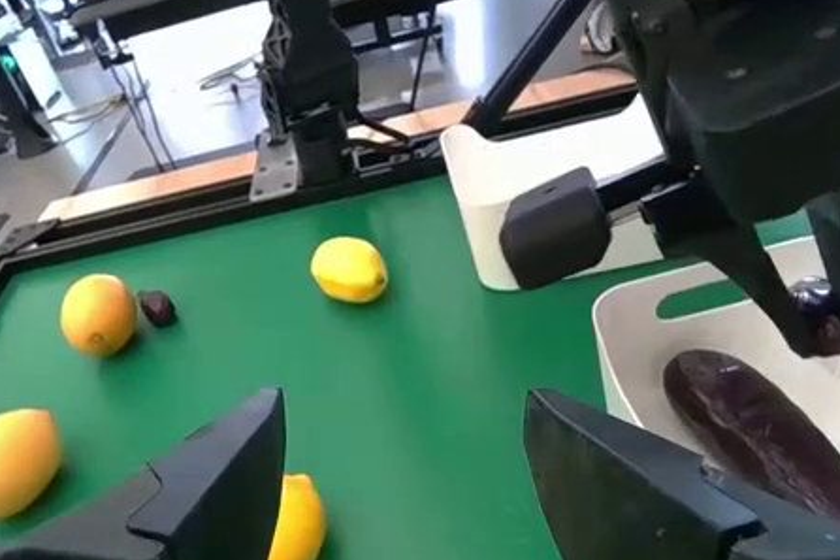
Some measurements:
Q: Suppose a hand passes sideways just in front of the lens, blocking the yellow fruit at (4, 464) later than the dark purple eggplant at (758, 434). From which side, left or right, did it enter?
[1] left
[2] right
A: [2]
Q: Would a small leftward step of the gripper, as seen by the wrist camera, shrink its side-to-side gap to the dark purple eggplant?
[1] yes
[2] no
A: [2]
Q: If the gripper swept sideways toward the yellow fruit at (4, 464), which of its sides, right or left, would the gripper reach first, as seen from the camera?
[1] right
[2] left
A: [1]
